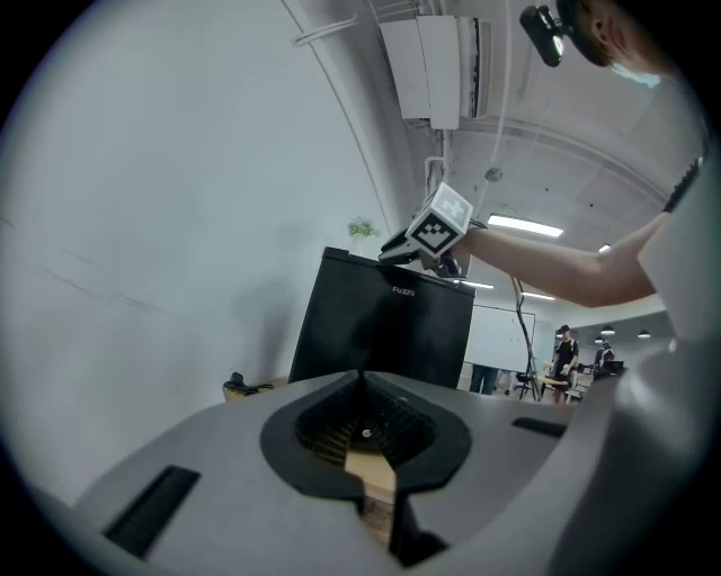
### dist the point at (x=290, y=245) to the point at (x=240, y=387)? (in centimetres) Tell me briefly.
That's roughly 52.8 cm.

### Could you estimate how far the point at (x=232, y=354) is from the camera? (in centimetres) Tell me briefly.
Roughly 45.0 cm.

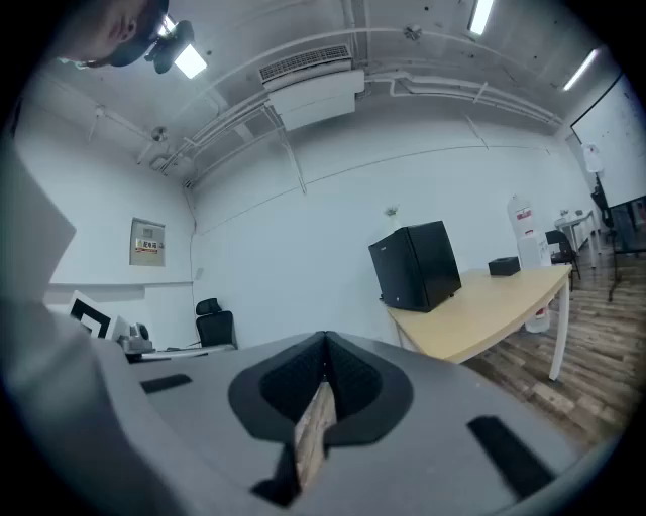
### dist the point at (x=373, y=213) to the point at (x=248, y=310)? (in centimetres) Tell me briefly.
That's roughly 171.2 cm.

### Could you estimate how far the point at (x=394, y=325) is from the camera? (in centimetres) Tell me briefly.
Roughly 129.2 cm.

